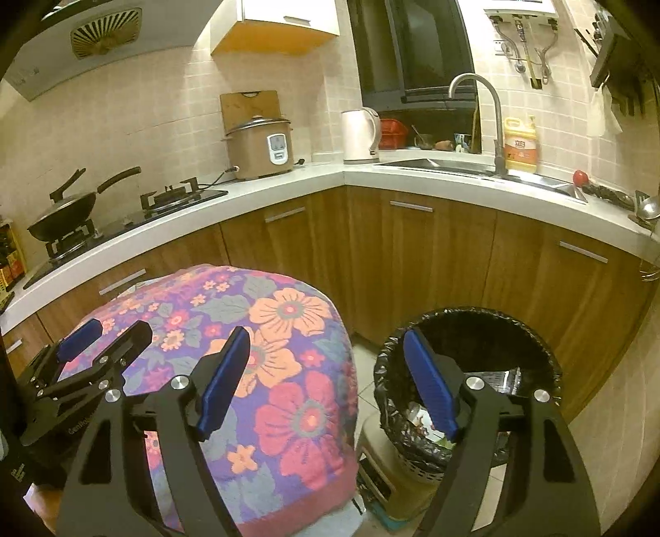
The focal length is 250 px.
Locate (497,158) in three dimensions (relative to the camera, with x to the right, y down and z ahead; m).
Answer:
(0.619, -0.408, 0.723)

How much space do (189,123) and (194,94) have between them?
5.85 inches

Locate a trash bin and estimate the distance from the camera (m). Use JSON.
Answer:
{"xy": [470, 330], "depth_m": 0.374}

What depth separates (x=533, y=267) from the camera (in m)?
0.470

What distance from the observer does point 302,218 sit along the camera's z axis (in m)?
0.791

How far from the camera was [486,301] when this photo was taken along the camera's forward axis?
612 millimetres

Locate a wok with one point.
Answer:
[66, 210]

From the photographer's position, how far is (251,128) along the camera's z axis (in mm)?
829

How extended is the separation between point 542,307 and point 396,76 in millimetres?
1333

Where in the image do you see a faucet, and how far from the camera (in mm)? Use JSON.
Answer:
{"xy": [499, 131], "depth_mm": 682}

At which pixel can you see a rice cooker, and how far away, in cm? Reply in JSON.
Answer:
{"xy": [259, 149], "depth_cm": 87.1}

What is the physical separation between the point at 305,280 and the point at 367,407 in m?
0.569

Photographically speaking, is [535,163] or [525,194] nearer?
[525,194]

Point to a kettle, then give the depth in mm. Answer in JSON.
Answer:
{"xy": [359, 134], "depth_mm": 925}

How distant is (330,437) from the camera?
0.609ft

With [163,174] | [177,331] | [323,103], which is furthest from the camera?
[323,103]

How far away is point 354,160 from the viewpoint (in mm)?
989

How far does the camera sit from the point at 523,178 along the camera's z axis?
0.704 m

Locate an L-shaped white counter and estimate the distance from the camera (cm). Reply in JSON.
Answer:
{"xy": [330, 174], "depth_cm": 79.3}

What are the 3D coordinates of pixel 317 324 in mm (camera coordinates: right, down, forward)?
(-16, 69, 310)

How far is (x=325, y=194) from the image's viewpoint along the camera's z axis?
82.0cm

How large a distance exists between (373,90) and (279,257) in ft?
3.937

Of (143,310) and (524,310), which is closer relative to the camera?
(143,310)
